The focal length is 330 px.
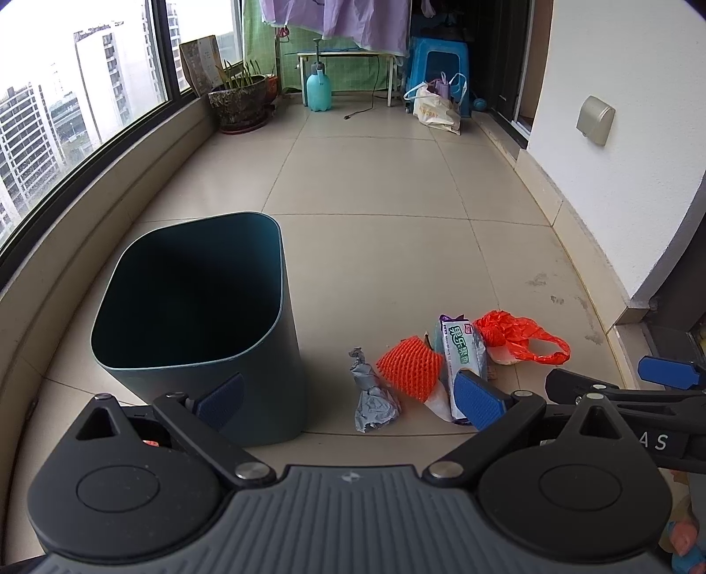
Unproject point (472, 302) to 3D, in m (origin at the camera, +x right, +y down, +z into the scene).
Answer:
(0.251, 0.021, 0.648)

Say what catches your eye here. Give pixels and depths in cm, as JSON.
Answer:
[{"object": "dark teal bin", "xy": [193, 318], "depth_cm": 46.3}]

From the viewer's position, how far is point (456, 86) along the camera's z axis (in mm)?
1284

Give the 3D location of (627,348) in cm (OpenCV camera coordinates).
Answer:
(58.1, 11.7, 49.6)

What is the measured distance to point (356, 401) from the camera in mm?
509

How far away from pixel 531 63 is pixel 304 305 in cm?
148.4

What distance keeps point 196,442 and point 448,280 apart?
0.675 meters

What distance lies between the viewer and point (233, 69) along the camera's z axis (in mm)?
1545

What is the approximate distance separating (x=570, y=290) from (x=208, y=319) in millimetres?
779

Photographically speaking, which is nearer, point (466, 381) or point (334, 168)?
point (466, 381)

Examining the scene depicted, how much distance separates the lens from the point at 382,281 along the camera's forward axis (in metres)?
0.688

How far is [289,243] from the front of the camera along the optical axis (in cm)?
77.5

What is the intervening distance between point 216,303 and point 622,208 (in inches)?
32.79

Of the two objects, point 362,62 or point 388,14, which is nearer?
point 388,14

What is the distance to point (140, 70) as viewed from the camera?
855 millimetres

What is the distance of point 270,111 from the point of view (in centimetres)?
146.5

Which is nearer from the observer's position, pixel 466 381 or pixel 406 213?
pixel 466 381

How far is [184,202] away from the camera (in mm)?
931
